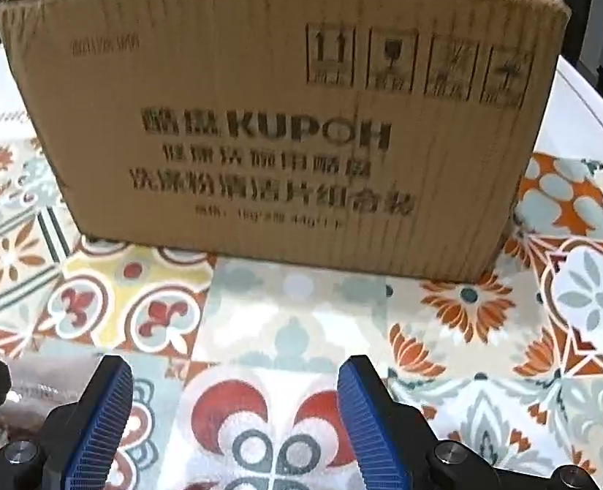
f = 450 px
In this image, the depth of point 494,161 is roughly 16.9 cm.
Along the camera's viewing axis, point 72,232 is 25.9 cm out.
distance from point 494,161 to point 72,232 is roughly 24.1 cm
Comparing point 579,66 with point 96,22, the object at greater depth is point 579,66.
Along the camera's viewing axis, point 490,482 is 6.8 cm out.
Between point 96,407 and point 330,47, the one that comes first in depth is point 96,407.
